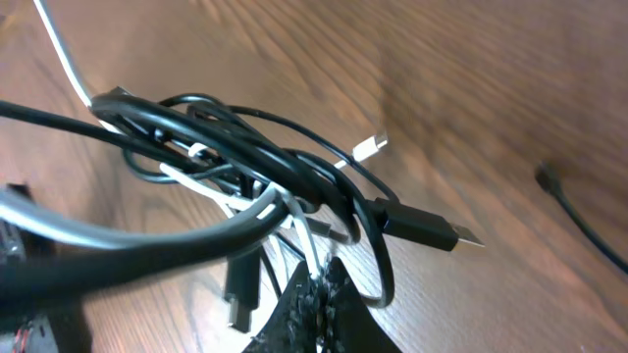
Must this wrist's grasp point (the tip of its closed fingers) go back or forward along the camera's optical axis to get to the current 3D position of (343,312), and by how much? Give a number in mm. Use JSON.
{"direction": "back", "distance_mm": 28}

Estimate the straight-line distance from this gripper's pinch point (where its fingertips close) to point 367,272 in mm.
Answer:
163

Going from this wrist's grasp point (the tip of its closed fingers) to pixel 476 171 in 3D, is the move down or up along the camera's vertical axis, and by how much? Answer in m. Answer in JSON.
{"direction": "up", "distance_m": 0.038}

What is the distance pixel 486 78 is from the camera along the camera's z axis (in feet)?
0.773

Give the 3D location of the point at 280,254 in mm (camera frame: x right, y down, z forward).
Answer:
(-27, 69, 276)

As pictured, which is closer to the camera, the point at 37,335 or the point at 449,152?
the point at 449,152

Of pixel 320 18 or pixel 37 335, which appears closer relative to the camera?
pixel 320 18

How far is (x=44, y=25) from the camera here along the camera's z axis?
575mm

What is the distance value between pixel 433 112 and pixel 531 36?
84 mm

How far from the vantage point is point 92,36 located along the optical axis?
0.495m

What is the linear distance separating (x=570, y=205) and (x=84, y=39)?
65.2 centimetres

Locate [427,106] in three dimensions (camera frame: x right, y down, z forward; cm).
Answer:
(9.2, -5.4, 25.0)

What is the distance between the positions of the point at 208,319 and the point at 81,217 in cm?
25.1

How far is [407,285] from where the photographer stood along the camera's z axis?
232mm

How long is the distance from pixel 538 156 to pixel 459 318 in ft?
0.398

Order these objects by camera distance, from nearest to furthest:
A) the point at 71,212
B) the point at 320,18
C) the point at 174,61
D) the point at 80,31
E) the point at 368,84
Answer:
the point at 368,84
the point at 320,18
the point at 174,61
the point at 71,212
the point at 80,31

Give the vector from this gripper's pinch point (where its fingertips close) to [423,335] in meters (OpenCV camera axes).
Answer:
(0.079, 0.078, 0.126)

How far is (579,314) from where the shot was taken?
188 millimetres

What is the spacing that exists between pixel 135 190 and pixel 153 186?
0.102 feet

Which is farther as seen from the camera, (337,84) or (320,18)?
(320,18)

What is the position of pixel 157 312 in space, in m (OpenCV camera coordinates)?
(-0.161, 0.144, 0.331)

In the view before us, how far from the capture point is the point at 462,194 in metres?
0.228

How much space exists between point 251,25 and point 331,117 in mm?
155

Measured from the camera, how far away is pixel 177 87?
1.258 ft

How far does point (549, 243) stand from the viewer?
0.658 ft

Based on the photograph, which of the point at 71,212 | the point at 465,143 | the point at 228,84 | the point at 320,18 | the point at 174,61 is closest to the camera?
the point at 465,143

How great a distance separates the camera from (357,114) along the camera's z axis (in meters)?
0.275
